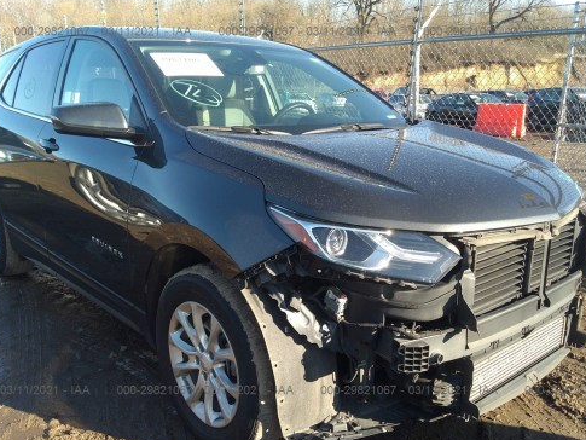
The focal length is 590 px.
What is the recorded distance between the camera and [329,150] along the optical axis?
106 inches

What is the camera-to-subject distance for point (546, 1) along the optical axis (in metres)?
6.52

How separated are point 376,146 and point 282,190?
0.75 meters

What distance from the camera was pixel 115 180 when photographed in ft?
9.97

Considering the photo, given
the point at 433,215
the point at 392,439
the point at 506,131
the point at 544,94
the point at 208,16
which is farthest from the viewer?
the point at 208,16

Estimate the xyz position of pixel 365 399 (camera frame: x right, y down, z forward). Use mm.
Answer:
(289, 715, 2317)

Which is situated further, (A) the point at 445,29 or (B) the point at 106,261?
(A) the point at 445,29

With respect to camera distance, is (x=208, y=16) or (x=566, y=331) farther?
(x=208, y=16)

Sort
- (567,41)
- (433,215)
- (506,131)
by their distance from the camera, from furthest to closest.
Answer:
1. (506,131)
2. (567,41)
3. (433,215)

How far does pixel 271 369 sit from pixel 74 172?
6.03 feet

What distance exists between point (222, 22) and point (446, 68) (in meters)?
8.58

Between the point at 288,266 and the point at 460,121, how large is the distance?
351 inches

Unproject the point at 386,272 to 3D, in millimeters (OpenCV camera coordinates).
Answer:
(334, 189, 2099)

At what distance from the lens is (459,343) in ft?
7.18

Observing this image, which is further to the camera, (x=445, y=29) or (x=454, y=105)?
(x=454, y=105)

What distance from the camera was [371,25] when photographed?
31.0 feet

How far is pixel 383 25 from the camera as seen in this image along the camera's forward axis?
30.0 feet

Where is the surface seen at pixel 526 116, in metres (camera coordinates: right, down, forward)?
(4.31, -1.91, 10.84)

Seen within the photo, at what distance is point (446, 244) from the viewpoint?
2.18m

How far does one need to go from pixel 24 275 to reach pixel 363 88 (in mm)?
3322

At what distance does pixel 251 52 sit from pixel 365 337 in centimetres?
229

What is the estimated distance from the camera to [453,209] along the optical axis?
2226 millimetres

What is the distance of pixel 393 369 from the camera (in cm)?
214
